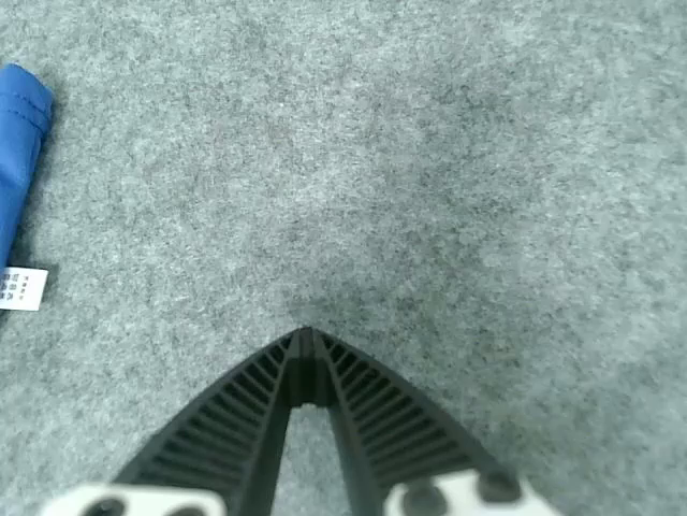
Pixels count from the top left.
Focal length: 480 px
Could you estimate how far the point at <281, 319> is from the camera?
It's roughly 15.7 cm from the lens.

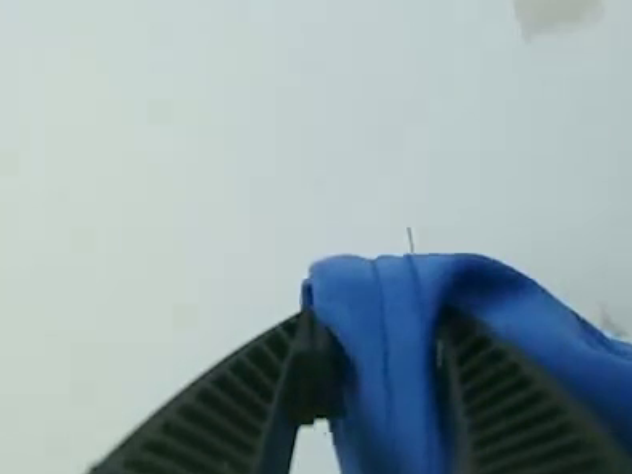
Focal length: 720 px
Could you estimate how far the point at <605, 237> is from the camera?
It's roughly 51.8 cm from the lens.

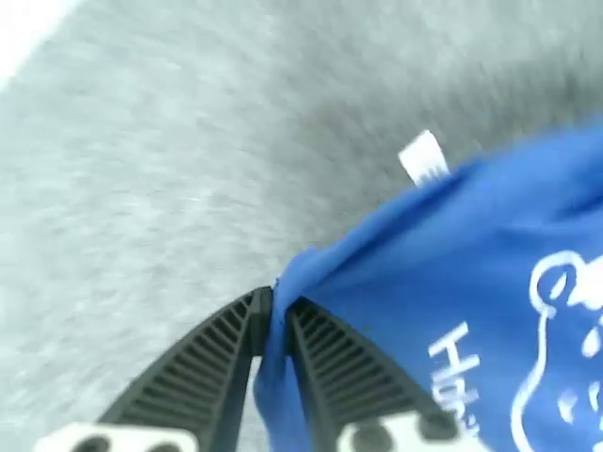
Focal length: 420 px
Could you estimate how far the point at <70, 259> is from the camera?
It's roughly 27.7 cm from the lens.

